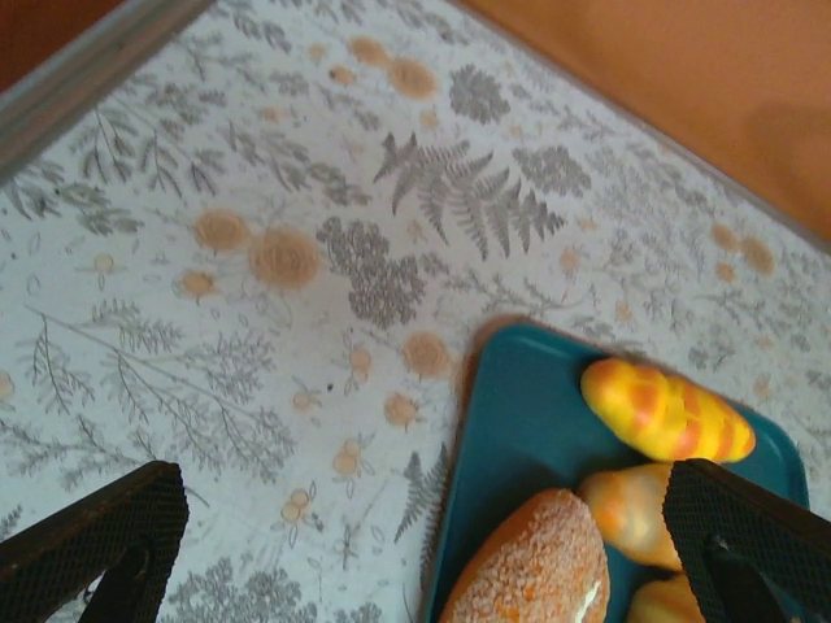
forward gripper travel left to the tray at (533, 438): 18 cm
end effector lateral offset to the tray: right 7 cm
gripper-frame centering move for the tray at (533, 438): right 7 cm, then down 14 cm
